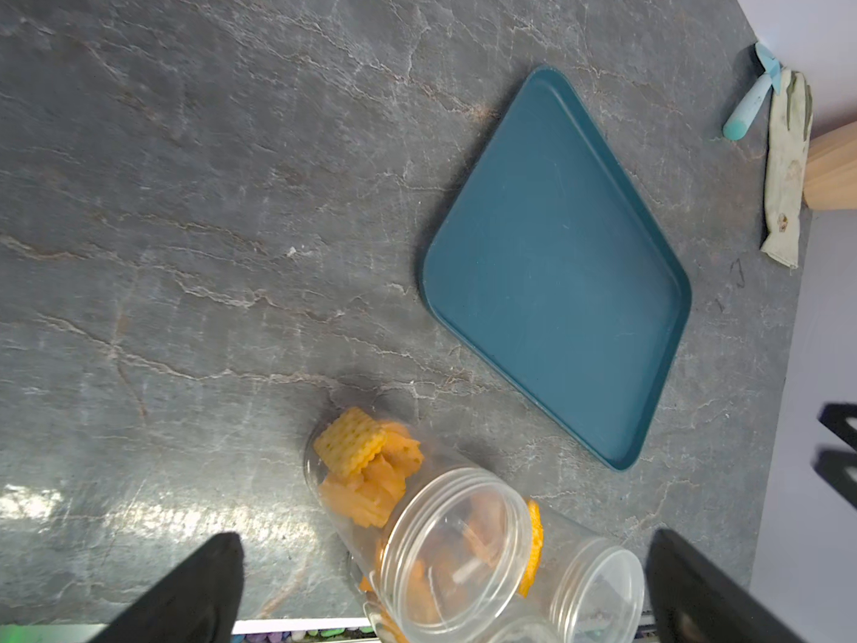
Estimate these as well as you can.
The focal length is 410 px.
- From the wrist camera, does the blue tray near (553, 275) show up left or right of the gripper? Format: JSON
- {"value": "right"}
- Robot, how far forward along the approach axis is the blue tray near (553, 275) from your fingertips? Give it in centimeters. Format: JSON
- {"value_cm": 26.2}
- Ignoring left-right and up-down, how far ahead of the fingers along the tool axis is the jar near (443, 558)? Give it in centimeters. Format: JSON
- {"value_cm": 3.5}
